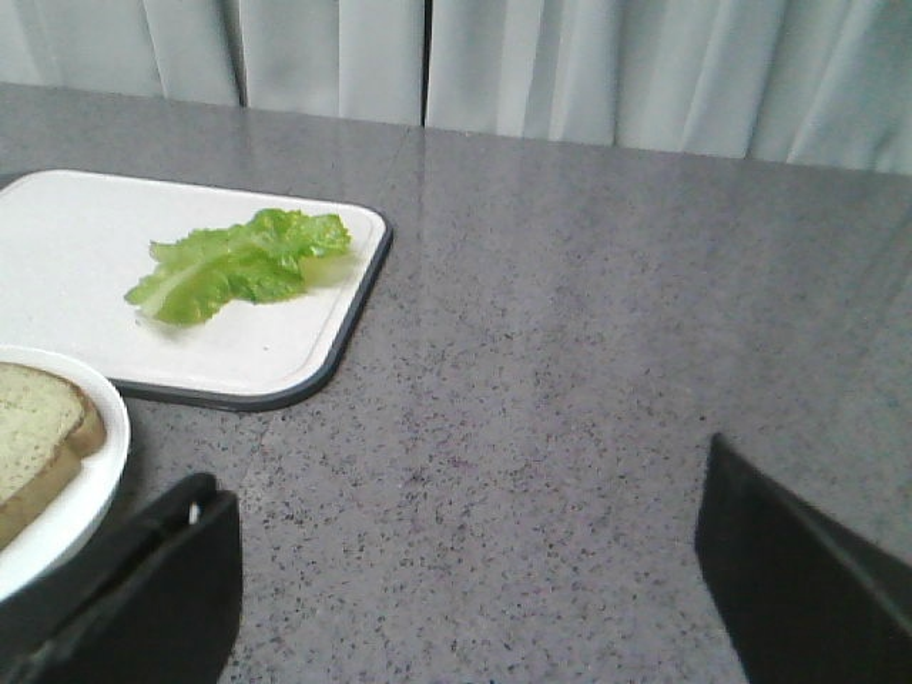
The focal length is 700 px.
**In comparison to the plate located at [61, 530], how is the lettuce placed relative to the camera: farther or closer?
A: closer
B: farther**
B

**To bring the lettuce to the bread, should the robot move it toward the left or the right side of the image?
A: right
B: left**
B

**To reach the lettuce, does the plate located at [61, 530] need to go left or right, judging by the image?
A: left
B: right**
B

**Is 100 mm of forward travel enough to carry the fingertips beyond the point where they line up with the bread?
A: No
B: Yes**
A

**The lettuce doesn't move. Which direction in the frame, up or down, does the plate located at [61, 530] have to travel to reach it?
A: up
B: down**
A

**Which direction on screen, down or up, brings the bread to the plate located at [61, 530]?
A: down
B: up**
A

